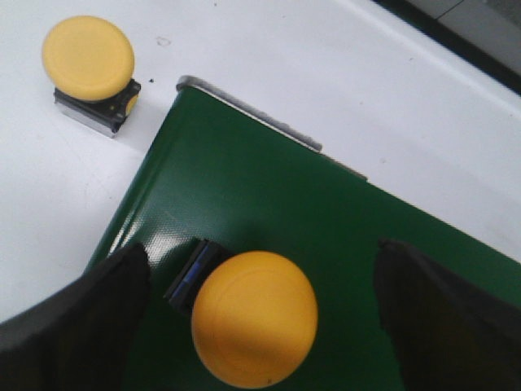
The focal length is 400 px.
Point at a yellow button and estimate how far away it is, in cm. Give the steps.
Pixel: (87, 54)
Endpoints: (88, 16), (88, 100)
Apparent size = 100 - 16 = 84 px
Real size ≈ 3.8 cm
Depth = focal length * real size / apparent size = 400 * 3.8 / 84 = 18.1 cm
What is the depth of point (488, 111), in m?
0.359
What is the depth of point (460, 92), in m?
0.349
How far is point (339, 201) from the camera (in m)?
0.220
